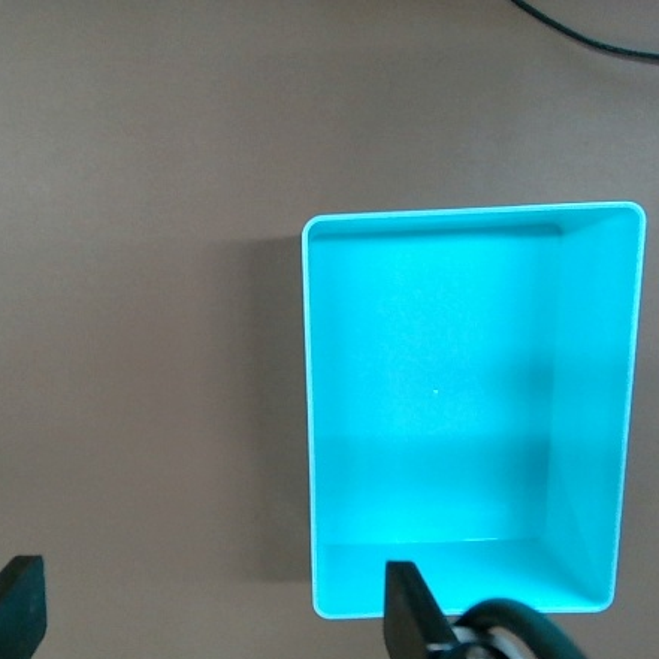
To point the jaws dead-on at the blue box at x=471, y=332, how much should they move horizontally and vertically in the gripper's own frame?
Shift 0.206 m to the right and 0.044 m up.
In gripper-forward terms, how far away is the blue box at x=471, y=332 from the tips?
Roughly 0.359 m.
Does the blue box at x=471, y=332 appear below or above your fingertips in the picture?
The blue box at x=471, y=332 appears above the fingertips in the picture.
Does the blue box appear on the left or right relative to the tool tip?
It's right for the blue box.
